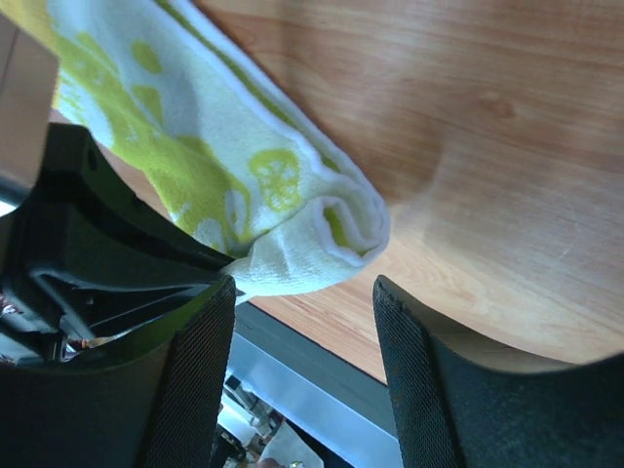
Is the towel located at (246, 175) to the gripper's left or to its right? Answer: To bring the tool in line with the towel located at (246, 175), nudge it left.
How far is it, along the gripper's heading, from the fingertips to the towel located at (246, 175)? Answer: Only counting the approach direction, the towel located at (246, 175) is forward of the fingertip plane by 47 mm.
